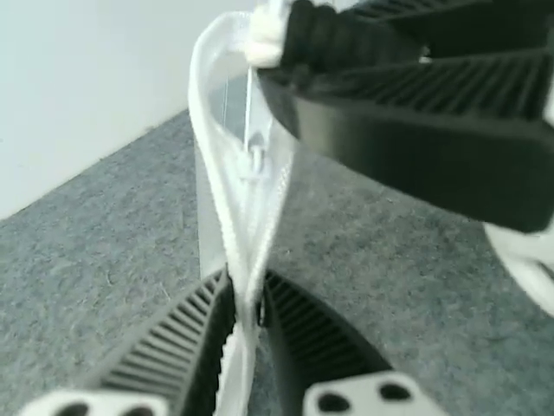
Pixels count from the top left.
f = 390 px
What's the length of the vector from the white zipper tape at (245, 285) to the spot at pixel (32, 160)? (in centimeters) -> 45.4 centimeters
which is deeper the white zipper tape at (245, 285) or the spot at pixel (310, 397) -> The white zipper tape at (245, 285)
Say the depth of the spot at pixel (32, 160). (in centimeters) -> 47.3 centimeters
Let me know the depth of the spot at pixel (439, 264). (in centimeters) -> 26.6 centimeters
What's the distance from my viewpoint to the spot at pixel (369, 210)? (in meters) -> 0.303 meters
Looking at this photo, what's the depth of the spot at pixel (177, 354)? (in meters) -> 0.087 meters
